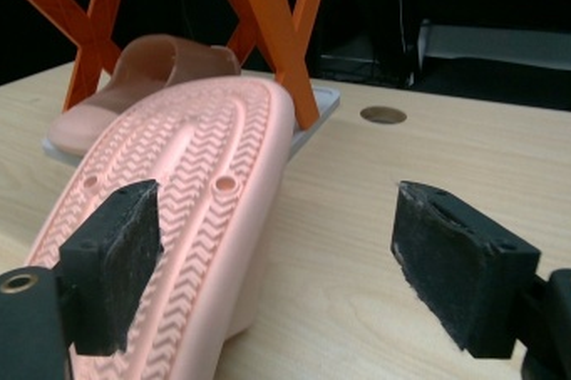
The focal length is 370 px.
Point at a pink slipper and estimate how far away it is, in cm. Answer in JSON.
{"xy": [164, 61], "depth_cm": 39.8}
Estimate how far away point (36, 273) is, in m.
0.06
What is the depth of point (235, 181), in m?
0.16
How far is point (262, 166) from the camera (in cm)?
16.1
